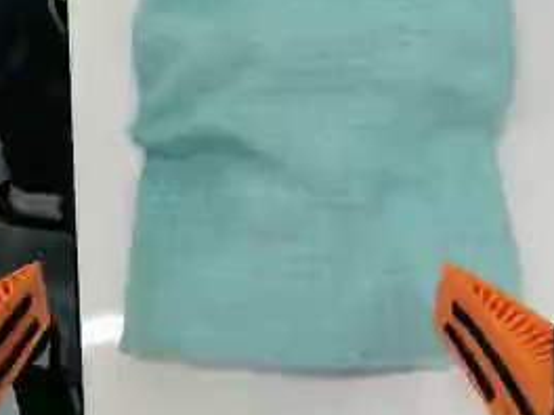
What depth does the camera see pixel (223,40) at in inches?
That's 9.5 inches.
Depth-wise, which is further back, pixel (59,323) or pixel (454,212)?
Pixel (59,323), by depth.
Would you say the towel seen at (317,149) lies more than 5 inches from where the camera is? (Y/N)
Y.
